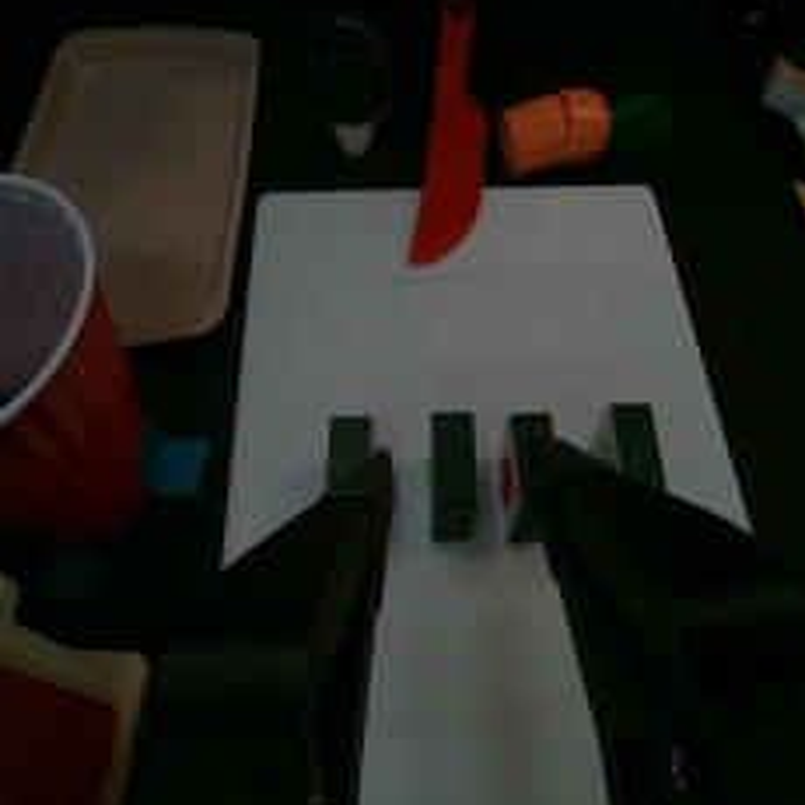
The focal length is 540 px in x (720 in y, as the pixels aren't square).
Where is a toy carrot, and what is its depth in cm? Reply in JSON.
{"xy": [561, 127], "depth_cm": 33.6}
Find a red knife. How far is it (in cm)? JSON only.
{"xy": [449, 138], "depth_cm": 35.2}
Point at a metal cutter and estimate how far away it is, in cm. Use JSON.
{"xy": [344, 75], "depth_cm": 37.6}
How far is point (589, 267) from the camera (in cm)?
32.2
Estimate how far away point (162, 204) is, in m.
0.327
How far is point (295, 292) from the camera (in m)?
0.304
